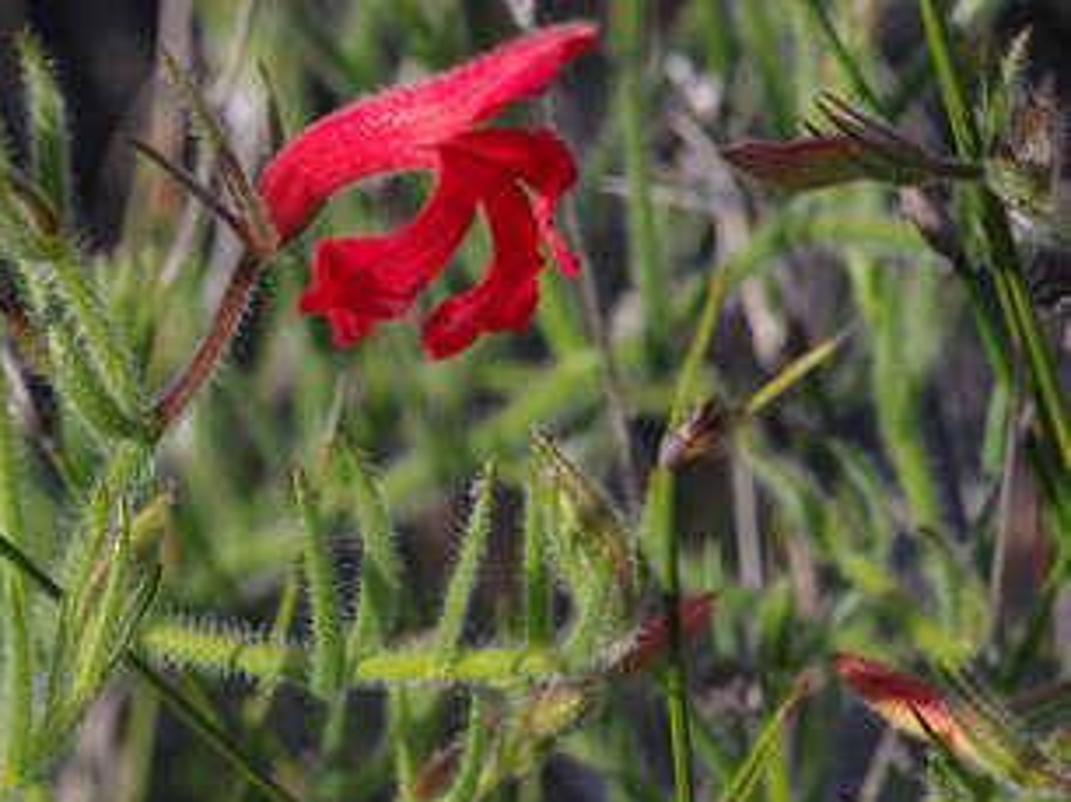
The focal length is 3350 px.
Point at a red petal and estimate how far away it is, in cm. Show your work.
Location: (411, 124)
Edges: (267, 197), (596, 29)
Apparent span = sqrt((596 - 267)^2 + (197 - 29)^2) = 369 px
True span: about 2.4 cm
Distance = focal length * true span / apparent span = 3350 * 2.4 / 369 = 21.8 cm
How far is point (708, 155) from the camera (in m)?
0.300
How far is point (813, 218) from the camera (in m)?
0.281
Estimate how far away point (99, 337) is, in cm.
21.6
